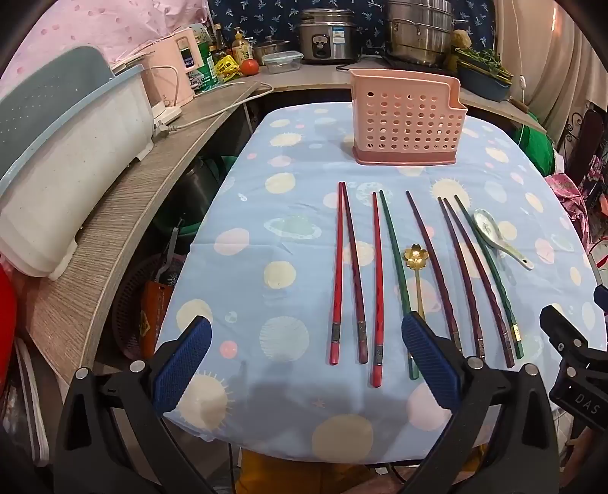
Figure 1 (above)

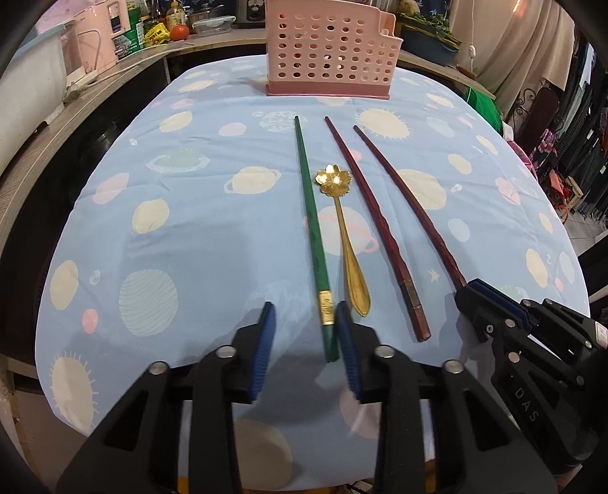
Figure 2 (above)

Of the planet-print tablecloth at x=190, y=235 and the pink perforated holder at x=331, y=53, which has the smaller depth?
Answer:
the planet-print tablecloth
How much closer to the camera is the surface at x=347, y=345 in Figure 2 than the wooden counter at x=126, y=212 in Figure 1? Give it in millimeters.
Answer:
166 mm
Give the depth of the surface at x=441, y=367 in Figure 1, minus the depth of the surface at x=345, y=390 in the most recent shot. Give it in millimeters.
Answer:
-39 mm
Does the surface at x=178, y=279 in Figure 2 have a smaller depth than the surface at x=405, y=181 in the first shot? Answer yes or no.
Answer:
yes
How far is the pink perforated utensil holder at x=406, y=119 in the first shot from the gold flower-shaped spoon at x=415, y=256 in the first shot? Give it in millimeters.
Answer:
199 mm
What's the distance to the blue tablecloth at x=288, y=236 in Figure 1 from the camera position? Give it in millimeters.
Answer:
282 mm
